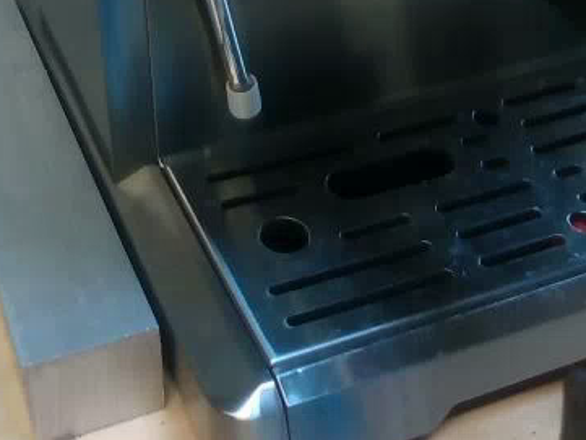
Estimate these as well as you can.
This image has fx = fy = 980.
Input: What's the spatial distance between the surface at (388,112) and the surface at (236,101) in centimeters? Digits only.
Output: 7.8
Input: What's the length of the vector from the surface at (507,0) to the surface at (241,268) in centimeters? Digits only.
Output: 16.8
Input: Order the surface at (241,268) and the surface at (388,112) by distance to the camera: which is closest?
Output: surface at (241,268)
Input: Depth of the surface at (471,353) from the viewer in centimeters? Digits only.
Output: 34.9
